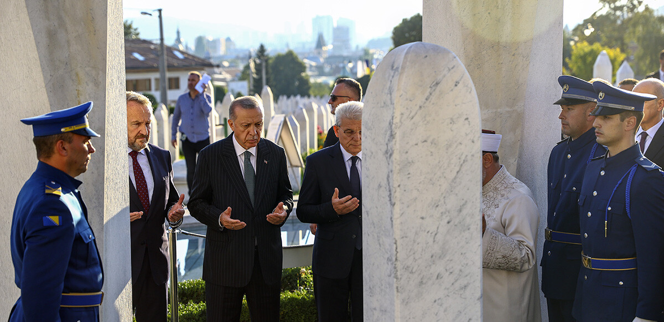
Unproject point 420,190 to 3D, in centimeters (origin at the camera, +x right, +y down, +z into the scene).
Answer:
(35, 12, 245)

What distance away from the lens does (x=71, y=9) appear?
3451 millimetres

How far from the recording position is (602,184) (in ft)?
11.3

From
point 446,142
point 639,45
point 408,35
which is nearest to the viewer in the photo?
point 446,142

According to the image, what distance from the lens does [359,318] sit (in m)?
4.34

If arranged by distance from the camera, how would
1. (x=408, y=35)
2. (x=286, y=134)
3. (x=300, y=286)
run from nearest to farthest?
(x=300, y=286) → (x=286, y=134) → (x=408, y=35)

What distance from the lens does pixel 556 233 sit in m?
4.05

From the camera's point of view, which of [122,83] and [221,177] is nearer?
[122,83]

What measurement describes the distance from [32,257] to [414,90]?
5.82 feet

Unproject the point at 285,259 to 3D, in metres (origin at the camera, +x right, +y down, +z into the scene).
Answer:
(-0.51, 1.08, 6.75)

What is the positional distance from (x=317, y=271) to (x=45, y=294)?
2.02m

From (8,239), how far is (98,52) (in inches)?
47.4

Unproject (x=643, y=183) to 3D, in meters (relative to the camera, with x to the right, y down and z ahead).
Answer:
(1.62, 0.12, 3.21)

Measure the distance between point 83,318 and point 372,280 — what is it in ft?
4.56

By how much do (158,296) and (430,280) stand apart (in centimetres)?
262

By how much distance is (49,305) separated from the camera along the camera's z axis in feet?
8.86

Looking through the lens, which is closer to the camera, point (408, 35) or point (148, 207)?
point (148, 207)

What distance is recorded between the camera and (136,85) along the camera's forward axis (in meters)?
55.8

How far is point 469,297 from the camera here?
2.60 m

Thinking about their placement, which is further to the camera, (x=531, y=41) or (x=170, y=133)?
(x=170, y=133)

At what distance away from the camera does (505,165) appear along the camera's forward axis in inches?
189

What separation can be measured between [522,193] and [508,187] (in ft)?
0.32

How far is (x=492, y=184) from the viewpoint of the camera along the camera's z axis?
3803mm
